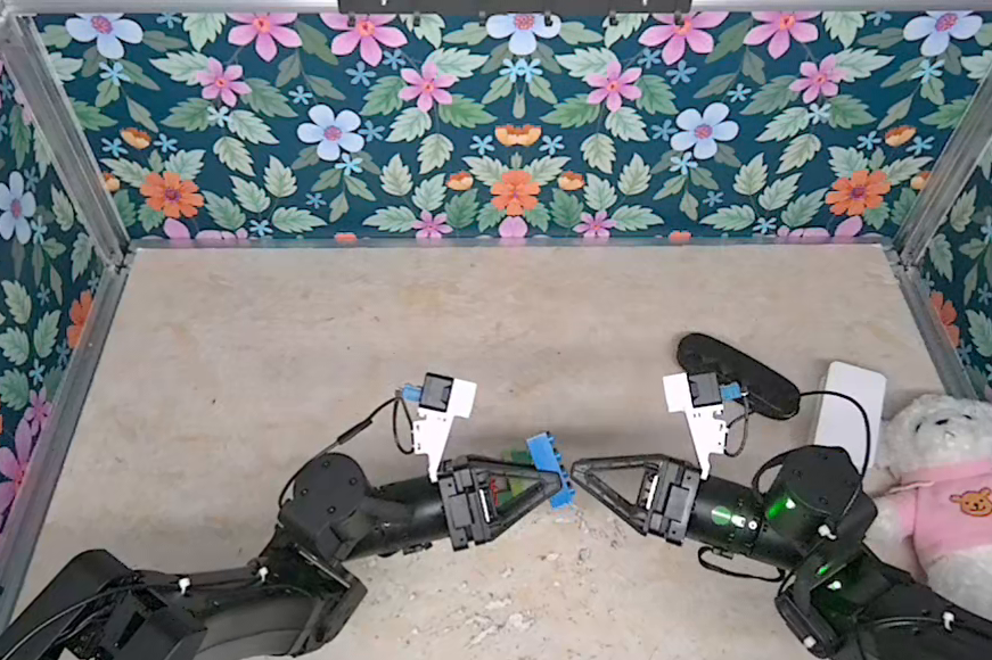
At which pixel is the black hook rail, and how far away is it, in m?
(416, 1), 0.937 m
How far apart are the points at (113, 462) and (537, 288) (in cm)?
59.1
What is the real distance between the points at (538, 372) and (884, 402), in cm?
41.5
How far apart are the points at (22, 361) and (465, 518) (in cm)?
67.9
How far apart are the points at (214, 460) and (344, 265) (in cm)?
34.4
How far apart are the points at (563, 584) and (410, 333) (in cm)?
39.5
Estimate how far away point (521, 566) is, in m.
0.92
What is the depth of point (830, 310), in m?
1.15
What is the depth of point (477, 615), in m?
0.89
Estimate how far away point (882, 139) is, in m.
1.13
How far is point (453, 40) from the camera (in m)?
1.01
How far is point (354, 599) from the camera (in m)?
0.69
